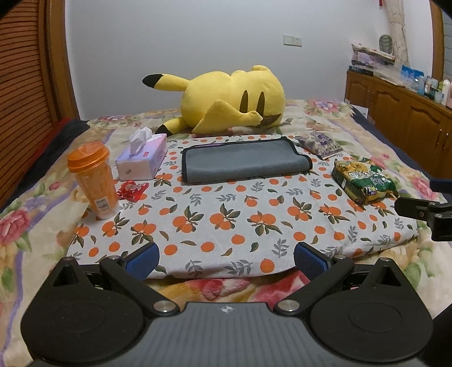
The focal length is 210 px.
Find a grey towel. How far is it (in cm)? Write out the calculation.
Position in the image: (243, 162)
Edges: (181, 166), (303, 154)
Span in the image = sqrt((303 - 181)**2 + (166 - 154)**2) = 123 px
Real span ~ 29.7 cm
Distance from the camera = focal length * real span / span in the image = 210 * 29.7 / 123 = 50.7 cm
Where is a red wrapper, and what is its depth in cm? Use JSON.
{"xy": [131, 189], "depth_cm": 41.5}
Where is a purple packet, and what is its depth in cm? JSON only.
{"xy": [319, 143], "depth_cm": 55.5}
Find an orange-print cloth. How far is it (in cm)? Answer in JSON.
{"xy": [226, 217], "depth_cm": 36.5}
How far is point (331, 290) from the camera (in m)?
0.070
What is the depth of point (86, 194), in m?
0.319
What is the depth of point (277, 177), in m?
0.466
